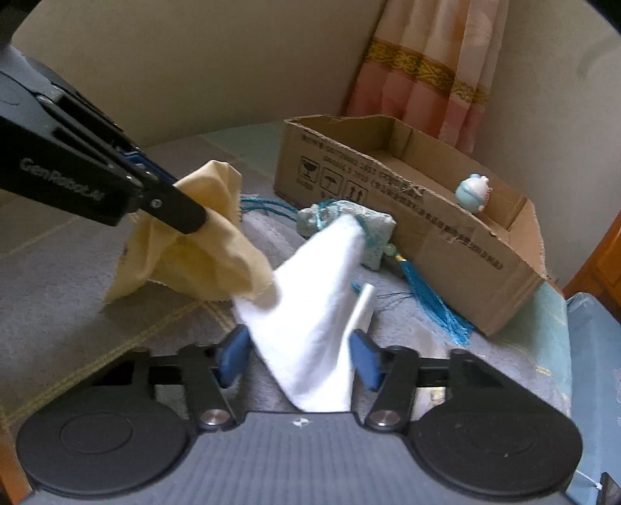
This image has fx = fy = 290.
In camera coordinates, the surface at (346, 446) has a depth of 1.9 in.
The distance between the camera and the surface at (376, 42) comes out to 21.0 in.
The estimated depth of the surface at (498, 376) from the camera is 2.6 in.
